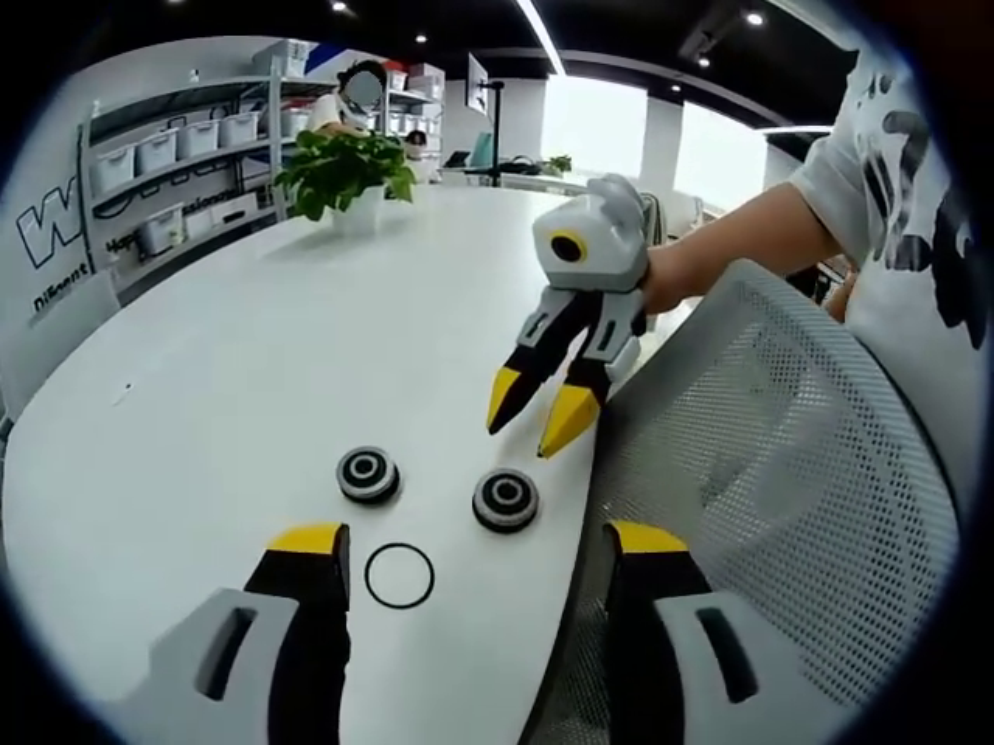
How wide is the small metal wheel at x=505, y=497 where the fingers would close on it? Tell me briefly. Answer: 4.2 cm wide.
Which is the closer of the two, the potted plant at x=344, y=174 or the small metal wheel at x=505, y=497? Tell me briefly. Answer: Should be the small metal wheel.
